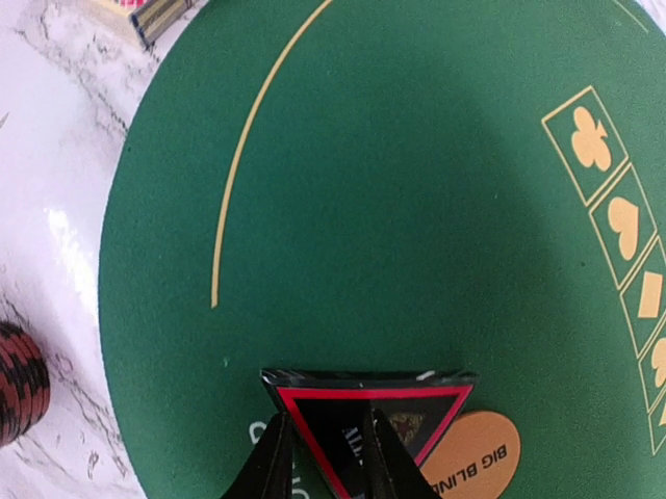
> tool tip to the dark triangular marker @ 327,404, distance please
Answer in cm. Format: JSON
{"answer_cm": 0.9}
